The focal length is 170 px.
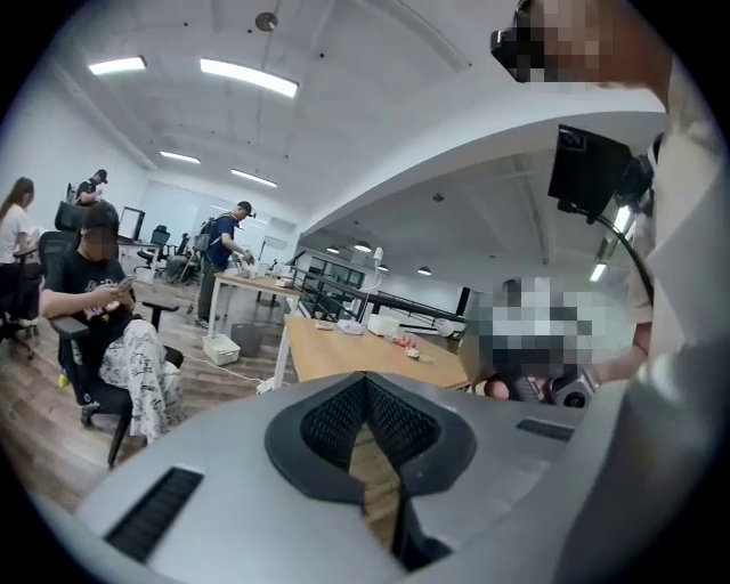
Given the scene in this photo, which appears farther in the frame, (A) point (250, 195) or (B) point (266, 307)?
(A) point (250, 195)

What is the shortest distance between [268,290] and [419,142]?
2.18m

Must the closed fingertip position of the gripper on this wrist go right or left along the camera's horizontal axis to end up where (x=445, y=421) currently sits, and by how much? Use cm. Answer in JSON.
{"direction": "right", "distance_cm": 2.2}

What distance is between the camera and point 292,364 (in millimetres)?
1702

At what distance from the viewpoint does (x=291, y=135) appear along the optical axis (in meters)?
2.78

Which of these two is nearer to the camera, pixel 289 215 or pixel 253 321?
pixel 253 321

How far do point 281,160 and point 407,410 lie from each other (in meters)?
5.47

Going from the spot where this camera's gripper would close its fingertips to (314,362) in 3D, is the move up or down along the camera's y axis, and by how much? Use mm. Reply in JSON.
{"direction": "down", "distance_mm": 219}

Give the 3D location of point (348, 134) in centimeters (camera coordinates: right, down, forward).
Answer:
(-25.8, -282.3, 254.4)

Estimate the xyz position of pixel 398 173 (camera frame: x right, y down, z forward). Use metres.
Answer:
(0.334, -1.048, 1.408)

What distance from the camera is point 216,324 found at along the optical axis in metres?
1.87

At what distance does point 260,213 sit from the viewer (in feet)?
14.75

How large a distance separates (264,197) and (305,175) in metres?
1.42

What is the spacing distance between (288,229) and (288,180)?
1.53 metres

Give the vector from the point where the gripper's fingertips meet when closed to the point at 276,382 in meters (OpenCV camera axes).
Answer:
(-0.581, 0.587, 0.882)

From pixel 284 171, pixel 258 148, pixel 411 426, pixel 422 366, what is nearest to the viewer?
pixel 411 426

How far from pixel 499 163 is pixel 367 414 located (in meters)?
3.21

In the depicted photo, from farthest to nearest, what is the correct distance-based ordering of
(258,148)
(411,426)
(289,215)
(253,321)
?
1. (289,215)
2. (258,148)
3. (253,321)
4. (411,426)

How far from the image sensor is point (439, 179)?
2685 millimetres

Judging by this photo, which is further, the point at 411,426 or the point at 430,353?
the point at 430,353

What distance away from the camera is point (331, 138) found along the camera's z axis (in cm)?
274.8

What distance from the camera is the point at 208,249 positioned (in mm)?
1572

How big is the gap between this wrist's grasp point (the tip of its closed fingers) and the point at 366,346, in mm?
848

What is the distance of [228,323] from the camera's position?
205.7 centimetres

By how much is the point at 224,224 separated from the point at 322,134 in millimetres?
2674

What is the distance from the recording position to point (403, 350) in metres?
1.00

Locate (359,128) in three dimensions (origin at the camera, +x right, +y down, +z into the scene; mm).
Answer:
(-45, -2738, 2338)
